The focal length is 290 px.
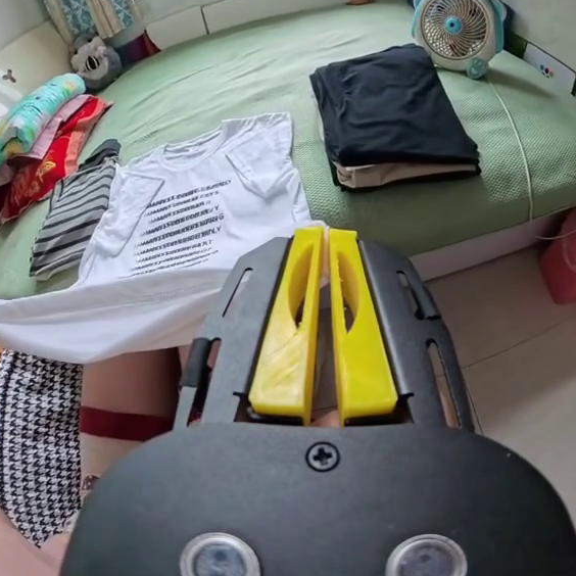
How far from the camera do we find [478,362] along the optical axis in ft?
2.505

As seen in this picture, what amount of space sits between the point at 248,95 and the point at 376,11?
1.035 metres

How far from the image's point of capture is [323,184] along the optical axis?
53.4 cm

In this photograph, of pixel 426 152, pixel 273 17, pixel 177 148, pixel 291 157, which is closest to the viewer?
pixel 426 152

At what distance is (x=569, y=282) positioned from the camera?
0.618 meters

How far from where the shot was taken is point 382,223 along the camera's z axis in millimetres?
500

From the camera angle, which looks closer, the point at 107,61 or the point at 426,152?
the point at 426,152

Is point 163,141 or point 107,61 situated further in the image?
point 107,61

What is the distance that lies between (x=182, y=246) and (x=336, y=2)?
1.783 m

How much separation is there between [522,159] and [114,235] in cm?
97.2

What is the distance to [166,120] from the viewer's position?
82.2cm

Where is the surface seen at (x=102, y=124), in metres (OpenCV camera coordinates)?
(-0.868, -0.681, 1.014)

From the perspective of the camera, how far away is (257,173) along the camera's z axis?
0.599 m

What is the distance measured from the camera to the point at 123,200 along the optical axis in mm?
681

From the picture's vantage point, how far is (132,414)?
0.506 metres

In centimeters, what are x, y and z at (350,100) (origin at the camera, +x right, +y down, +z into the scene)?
(11.6, -36.9, 47.6)

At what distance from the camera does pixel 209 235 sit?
0.565m

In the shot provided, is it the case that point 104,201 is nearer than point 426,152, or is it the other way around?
point 426,152

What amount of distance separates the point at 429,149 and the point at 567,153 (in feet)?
1.361

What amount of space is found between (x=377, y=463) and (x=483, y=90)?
0.907m

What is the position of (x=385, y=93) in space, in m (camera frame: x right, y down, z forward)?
(0.188, -0.389, 0.463)

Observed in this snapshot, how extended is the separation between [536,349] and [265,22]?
2049 millimetres

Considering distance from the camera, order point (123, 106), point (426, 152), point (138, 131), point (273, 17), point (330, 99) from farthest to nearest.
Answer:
point (273, 17)
point (123, 106)
point (138, 131)
point (330, 99)
point (426, 152)
